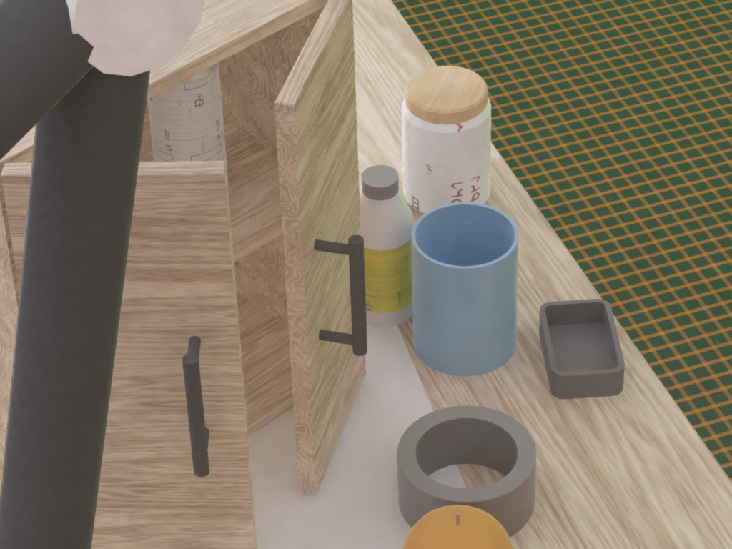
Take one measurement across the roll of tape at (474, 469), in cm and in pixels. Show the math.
Physical size ≈ 10.3 cm
Endpoints: (397, 461), (535, 476)
Size in the image = sqrt((535 - 397)^2 + (476 - 461)^2) = 139 px
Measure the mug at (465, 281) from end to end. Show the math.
Physical size ≈ 13.9 cm
Endpoints: (465, 202), (465, 375)
Size in the image = 375 - 202 = 173 px
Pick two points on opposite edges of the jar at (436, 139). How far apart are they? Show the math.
Physical size ≈ 7.6 cm
Endpoints: (402, 139), (490, 139)
Size in the image = 490 - 402 = 88 px
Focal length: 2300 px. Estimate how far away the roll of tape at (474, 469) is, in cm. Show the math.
Depth = focal length * physical size / size in the image = 2300 * 10.3 / 139 = 170.4 cm
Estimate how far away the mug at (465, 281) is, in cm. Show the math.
Depth = focal length * physical size / size in the image = 2300 * 13.9 / 173 = 184.8 cm
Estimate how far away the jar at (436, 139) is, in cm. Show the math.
Depth = focal length * physical size / size in the image = 2300 * 7.6 / 88 = 198.6 cm
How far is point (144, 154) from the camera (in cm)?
177.5
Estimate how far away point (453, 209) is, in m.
1.844
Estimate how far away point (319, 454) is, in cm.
173.0
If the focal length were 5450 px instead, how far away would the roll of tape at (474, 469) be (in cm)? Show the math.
Depth = focal length * physical size / size in the image = 5450 * 10.3 / 139 = 403.8 cm
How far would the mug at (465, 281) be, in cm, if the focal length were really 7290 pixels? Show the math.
Depth = focal length * physical size / size in the image = 7290 * 13.9 / 173 = 585.7 cm
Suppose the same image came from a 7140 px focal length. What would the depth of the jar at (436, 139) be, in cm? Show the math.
Depth = focal length * physical size / size in the image = 7140 * 7.6 / 88 = 616.6 cm
